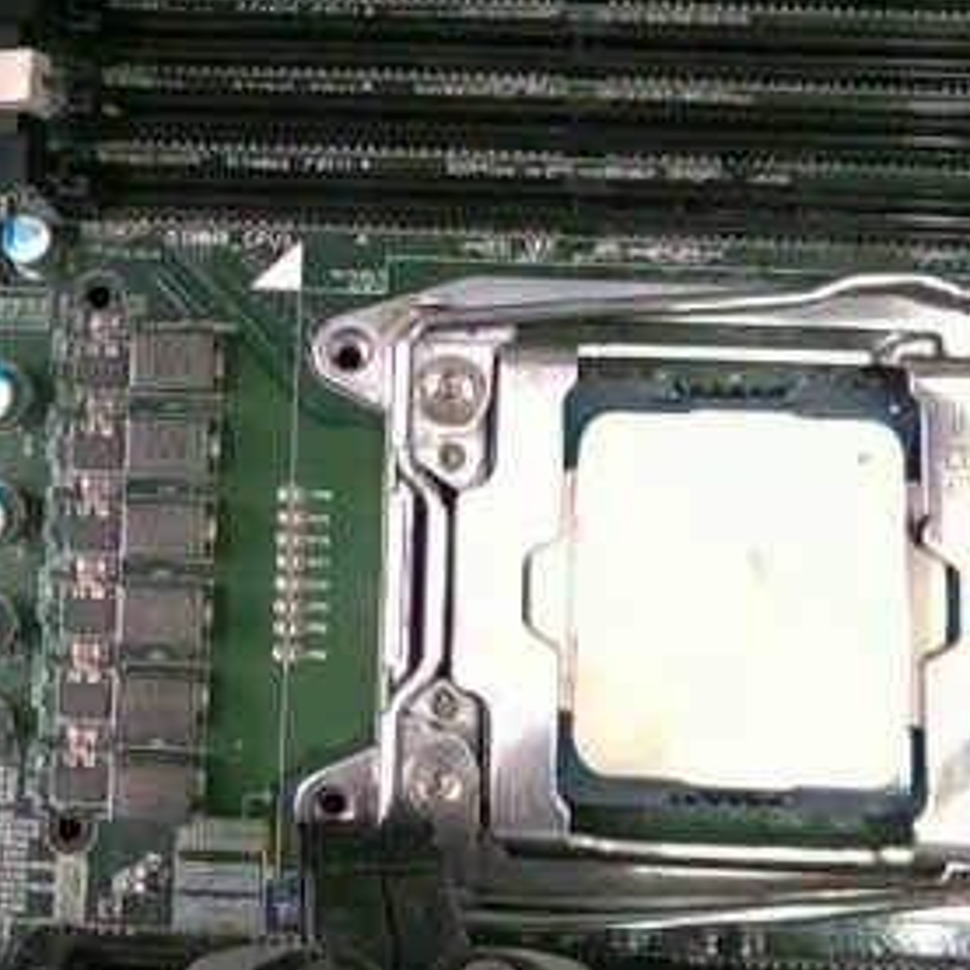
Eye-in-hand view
If the cpu shifted slightly right in the frame, would the horizontal distance between the cpu and the socket shrink?
=> No.
If the socket is tapped gently on its right side as the camera sees it, so it shifts a bit, are the cpu and the socket closer together or further apart afterwards?
=> Further apart.
